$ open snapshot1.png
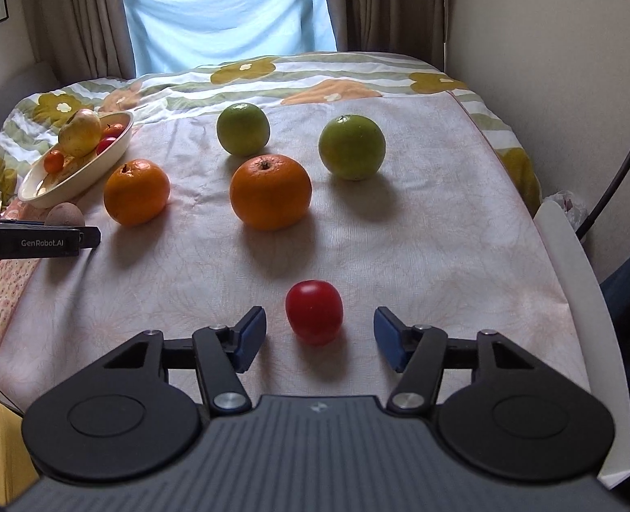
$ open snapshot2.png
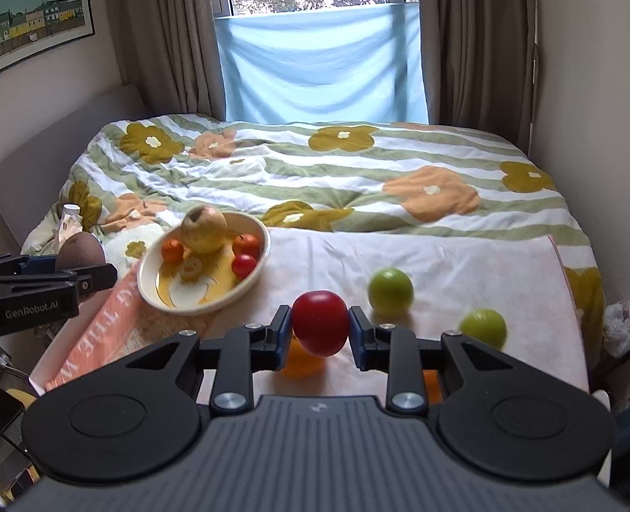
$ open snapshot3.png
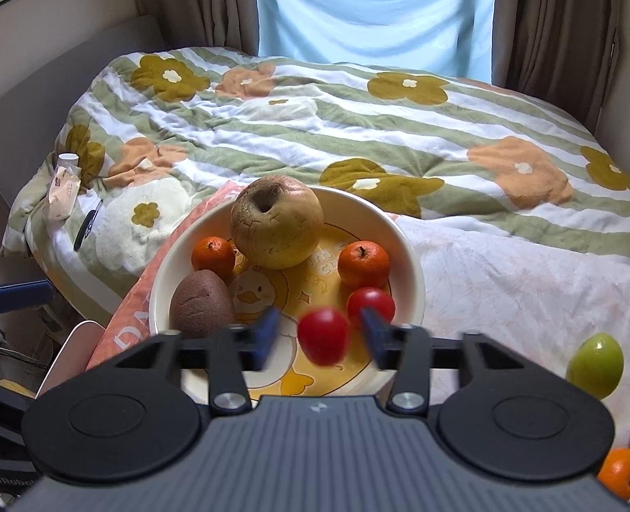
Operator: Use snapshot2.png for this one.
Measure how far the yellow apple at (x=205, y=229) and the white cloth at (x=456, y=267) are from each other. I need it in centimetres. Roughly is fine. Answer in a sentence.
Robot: It comes to 35 centimetres.
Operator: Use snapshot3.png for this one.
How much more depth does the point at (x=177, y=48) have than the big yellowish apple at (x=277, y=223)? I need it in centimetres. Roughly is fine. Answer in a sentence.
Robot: It's 96 centimetres deeper.
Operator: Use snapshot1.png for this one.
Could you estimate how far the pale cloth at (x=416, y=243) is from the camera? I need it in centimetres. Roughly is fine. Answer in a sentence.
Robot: The depth is 20 centimetres.
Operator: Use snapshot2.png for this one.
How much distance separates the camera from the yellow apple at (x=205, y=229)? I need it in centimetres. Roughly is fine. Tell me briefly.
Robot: About 40 centimetres.
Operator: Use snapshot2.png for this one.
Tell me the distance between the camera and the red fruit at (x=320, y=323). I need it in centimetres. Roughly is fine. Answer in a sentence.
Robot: I'd estimate 13 centimetres.
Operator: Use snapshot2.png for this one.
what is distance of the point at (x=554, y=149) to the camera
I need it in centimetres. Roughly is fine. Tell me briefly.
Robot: 91 centimetres, roughly.
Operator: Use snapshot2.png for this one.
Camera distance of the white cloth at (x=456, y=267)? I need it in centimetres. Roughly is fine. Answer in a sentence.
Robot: It's roughly 37 centimetres from the lens.
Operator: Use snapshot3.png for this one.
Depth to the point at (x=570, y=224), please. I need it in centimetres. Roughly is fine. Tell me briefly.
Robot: Looks like 49 centimetres.
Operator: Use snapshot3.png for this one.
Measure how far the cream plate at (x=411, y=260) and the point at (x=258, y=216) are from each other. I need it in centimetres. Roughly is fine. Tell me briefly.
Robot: Straight line: 11 centimetres.
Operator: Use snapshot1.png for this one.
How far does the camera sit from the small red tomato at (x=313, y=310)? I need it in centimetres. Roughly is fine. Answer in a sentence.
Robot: I'd say 15 centimetres.
